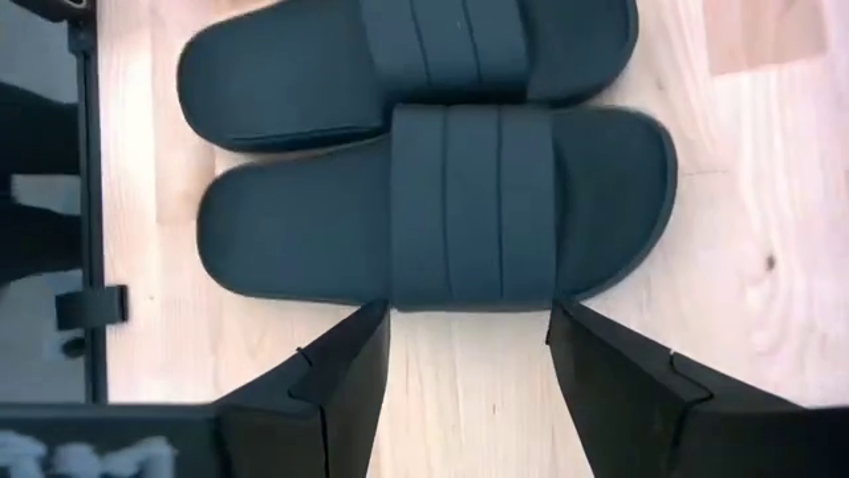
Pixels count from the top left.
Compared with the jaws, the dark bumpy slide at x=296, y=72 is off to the left.
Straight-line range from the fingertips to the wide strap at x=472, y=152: 8.6 centimeters.
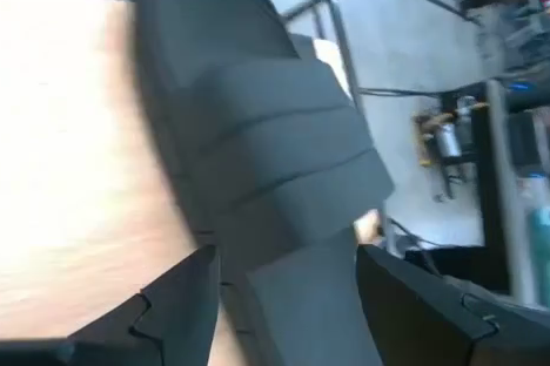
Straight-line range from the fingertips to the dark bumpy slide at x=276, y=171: 3.8 centimeters.
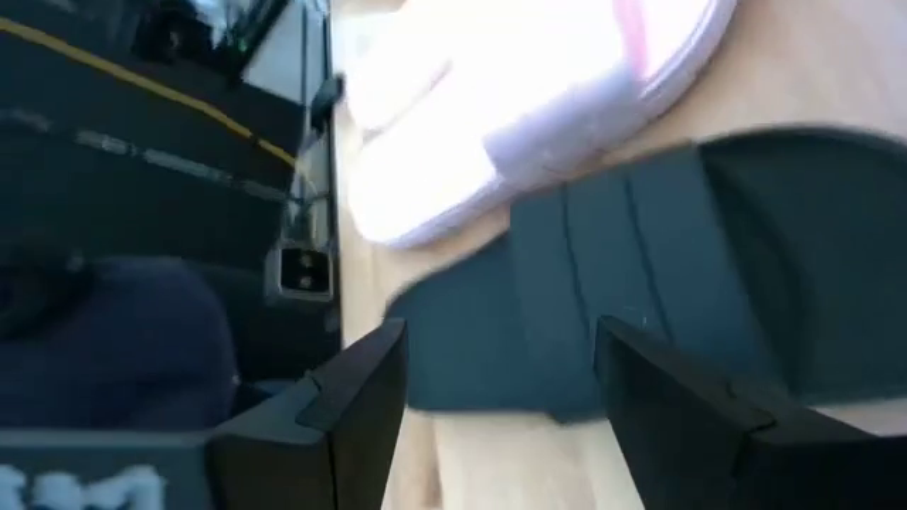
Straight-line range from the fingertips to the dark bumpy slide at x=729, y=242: 7.4 centimeters.
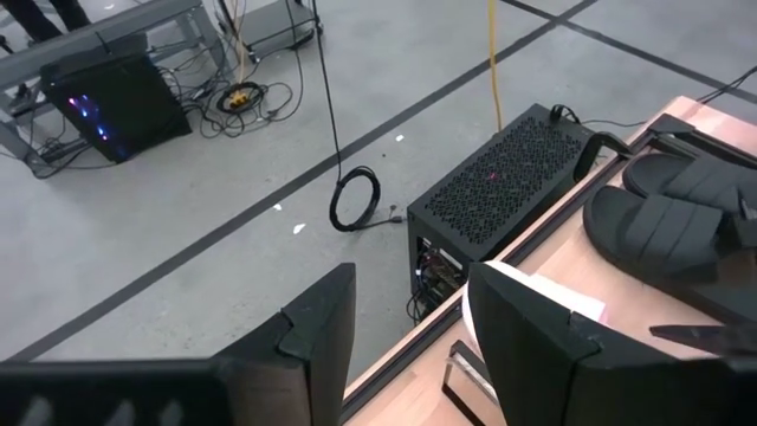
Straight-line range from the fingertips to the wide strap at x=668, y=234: 40.8 centimeters.
